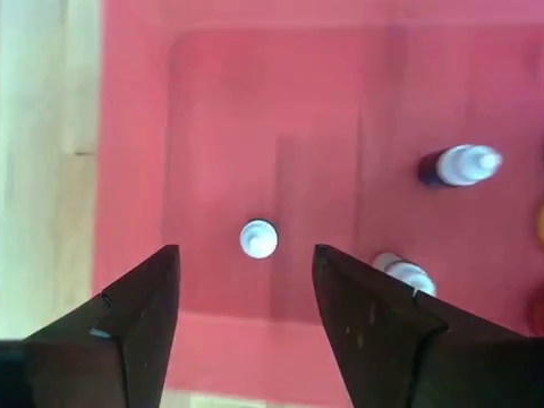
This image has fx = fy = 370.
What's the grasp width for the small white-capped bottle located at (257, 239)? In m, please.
~0.020 m

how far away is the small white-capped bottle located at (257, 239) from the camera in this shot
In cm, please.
~19.6 cm

